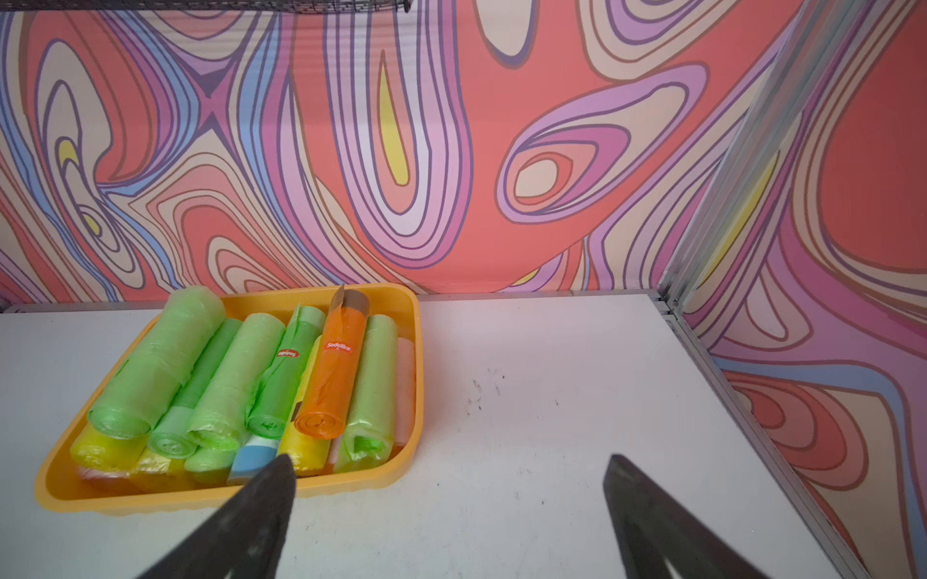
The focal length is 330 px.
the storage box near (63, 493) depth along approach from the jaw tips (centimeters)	12.2
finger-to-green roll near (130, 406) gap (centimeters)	34.5
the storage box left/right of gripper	left
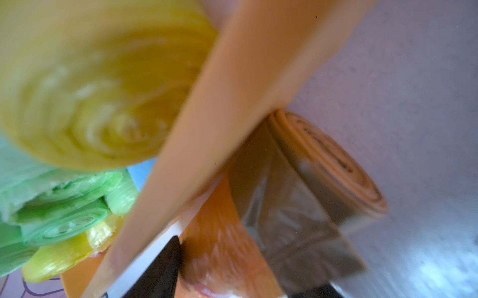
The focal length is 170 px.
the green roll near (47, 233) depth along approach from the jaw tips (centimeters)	1.2
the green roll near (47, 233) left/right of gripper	left
